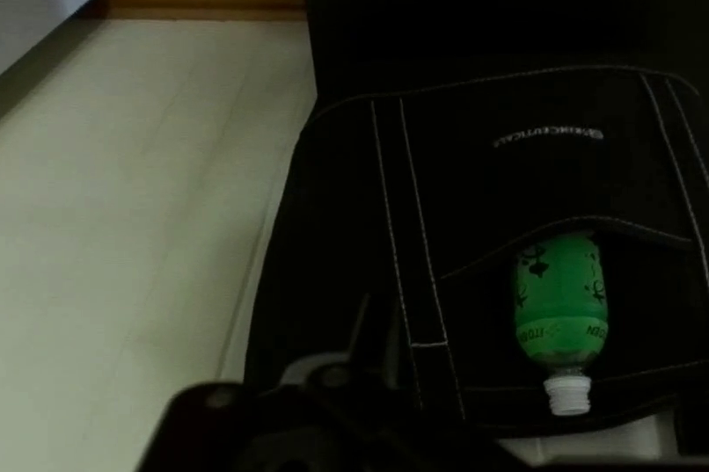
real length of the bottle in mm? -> 123 mm
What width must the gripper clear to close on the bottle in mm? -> 61 mm
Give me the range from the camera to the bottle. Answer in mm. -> 427 mm
